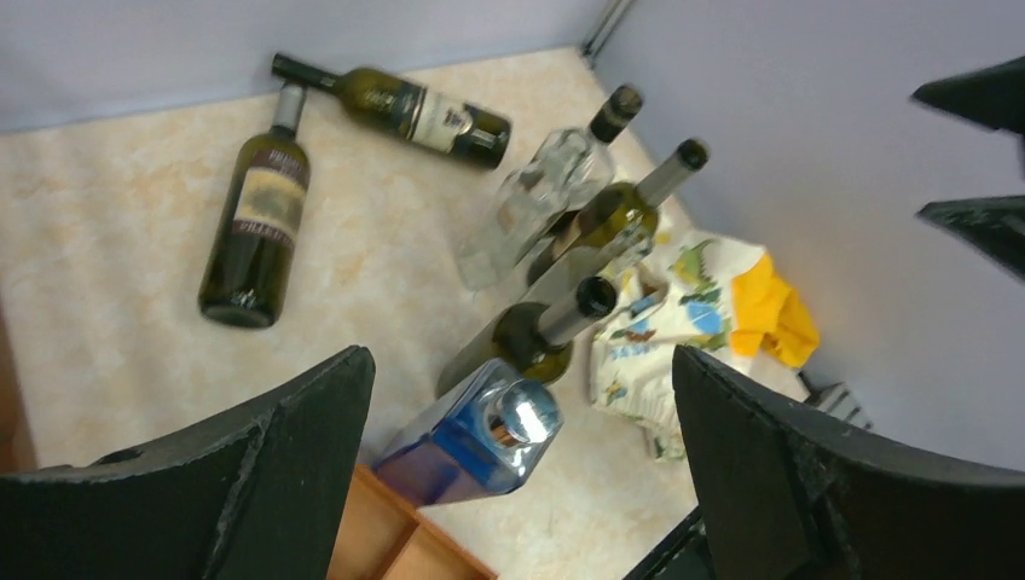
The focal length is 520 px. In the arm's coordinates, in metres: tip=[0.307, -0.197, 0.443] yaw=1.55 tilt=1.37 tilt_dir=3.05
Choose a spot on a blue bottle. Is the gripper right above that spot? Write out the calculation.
Blue bottle: pixel (464, 453)
Going straight down, the gripper lands at: (361, 503)
Gap right in the picture ≈ 0.033 m
Gap up in the picture ≈ 0.007 m
Picture right, in the arm's axes = (cos(yaw), sin(yaw)) = (cos(1.55), sin(1.55)) = (0.021, 1.000)
Picture up, in the arm's axes = (-sin(yaw), cos(yaw)) = (-1.000, 0.021)
Move = gap right * picture right + gap up * picture up = 0.033 * (0.021, 1.000) + 0.007 * (-1.000, 0.021) = (-0.006, 0.033) m
New position = tip + move = (0.307, -0.197) + (-0.006, 0.033) = (0.301, -0.164) m
Length of the move = sqrt((-0.006)^2 + 0.033^2) = 0.034 m
Lined up (within 0.02 m)? 0.034 >= 0.02, so no
